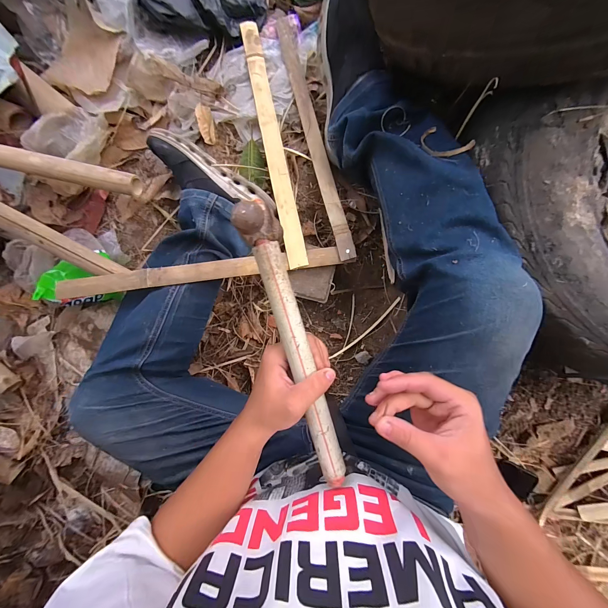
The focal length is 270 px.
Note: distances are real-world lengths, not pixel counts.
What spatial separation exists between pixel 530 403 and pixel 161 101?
0.971 meters

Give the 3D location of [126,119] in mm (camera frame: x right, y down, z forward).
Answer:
(-387, -404, 599)

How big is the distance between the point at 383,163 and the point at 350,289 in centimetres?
23.2

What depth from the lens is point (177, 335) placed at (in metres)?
0.470

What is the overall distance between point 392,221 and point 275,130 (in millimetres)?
306

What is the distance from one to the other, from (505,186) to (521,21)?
6.12 inches

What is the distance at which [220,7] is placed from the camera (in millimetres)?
555

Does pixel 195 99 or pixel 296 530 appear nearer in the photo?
pixel 296 530

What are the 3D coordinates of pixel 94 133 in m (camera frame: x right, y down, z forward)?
(-0.423, -0.344, 0.554)

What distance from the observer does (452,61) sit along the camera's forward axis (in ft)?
1.108

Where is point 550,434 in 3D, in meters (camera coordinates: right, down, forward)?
(0.476, 0.252, 0.530)

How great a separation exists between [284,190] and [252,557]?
1.652ft

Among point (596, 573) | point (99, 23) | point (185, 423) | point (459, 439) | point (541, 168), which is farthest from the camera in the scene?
point (99, 23)

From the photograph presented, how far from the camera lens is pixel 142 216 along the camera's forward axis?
614 millimetres

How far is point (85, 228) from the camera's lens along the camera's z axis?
618mm

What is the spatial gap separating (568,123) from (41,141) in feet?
2.858

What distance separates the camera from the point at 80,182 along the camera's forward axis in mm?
495

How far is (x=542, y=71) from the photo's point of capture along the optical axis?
0.942 feet

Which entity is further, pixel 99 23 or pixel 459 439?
pixel 99 23

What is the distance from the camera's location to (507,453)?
0.535 m

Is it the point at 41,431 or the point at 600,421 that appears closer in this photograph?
the point at 600,421

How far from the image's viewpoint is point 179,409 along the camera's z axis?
0.448 meters

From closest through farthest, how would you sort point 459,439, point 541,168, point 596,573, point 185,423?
point 459,439
point 541,168
point 185,423
point 596,573
